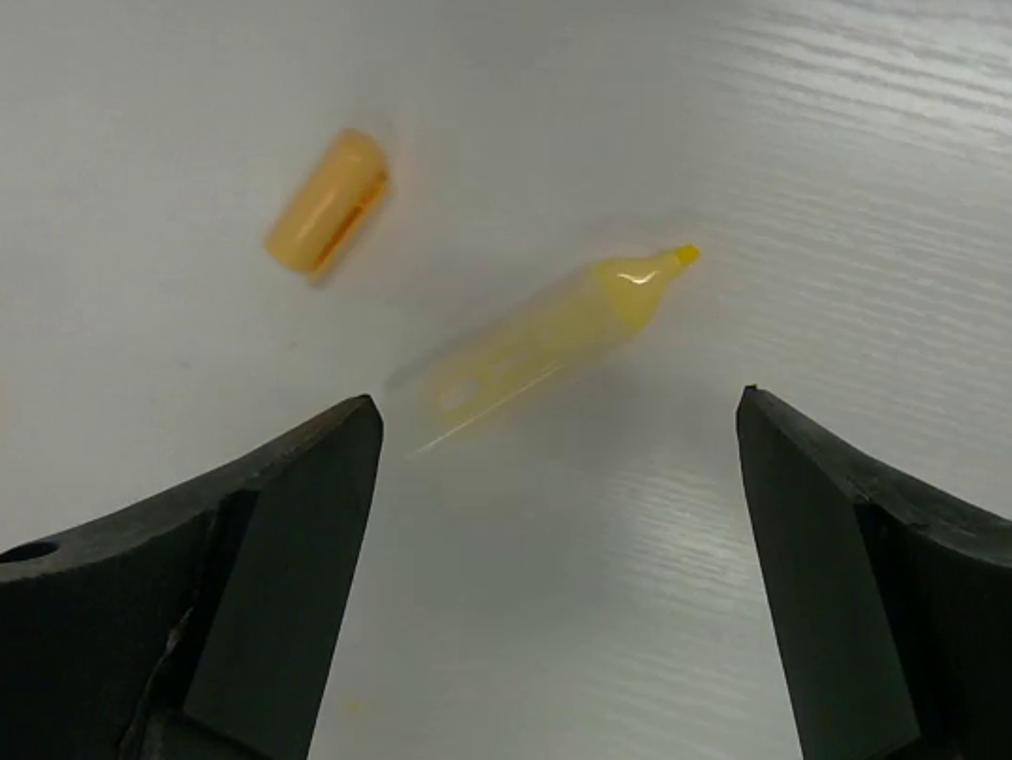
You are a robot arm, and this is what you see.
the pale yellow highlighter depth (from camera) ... 20.8 centimeters
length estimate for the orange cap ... 4.3 centimeters
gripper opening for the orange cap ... 2.1 centimeters
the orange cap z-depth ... 20.2 centimeters
